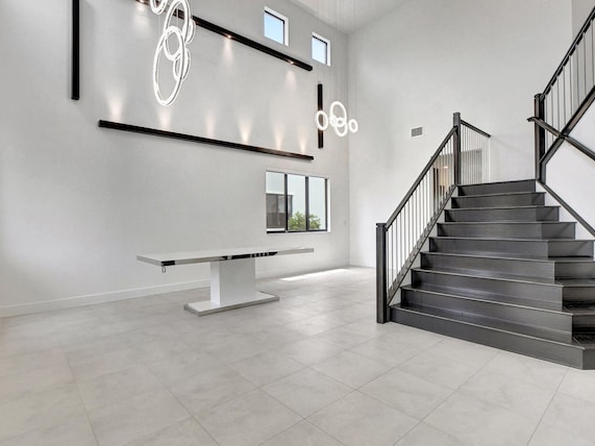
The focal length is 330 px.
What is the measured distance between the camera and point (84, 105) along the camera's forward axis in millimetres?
5039

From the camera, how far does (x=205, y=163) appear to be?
6.29 metres

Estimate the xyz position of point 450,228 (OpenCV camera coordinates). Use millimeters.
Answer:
(2222, 84, 4808)

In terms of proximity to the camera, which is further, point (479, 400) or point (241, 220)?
point (241, 220)

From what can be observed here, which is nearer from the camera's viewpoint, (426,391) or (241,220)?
(426,391)

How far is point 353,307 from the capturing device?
15.4 feet

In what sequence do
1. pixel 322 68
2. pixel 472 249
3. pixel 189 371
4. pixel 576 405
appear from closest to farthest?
pixel 576 405 → pixel 189 371 → pixel 472 249 → pixel 322 68

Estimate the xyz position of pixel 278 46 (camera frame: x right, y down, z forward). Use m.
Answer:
(-0.42, -3.97, 7.52)

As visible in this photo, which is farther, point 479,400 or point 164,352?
point 164,352

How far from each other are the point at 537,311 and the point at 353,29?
846cm

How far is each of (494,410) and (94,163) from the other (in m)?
5.68

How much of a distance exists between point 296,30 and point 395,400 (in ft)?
26.5

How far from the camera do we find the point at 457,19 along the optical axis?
700 centimetres

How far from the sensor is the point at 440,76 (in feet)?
23.9

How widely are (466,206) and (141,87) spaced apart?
18.4ft

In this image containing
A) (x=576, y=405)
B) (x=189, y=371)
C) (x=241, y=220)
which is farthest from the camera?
(x=241, y=220)

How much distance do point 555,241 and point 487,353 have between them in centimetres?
170

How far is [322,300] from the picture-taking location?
5151 millimetres

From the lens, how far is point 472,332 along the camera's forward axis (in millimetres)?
3282

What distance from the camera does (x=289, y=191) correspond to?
7.86m

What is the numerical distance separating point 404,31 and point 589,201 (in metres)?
6.02

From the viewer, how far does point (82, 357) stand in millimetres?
3109

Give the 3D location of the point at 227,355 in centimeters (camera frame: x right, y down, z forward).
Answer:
(-65, 123, 310)
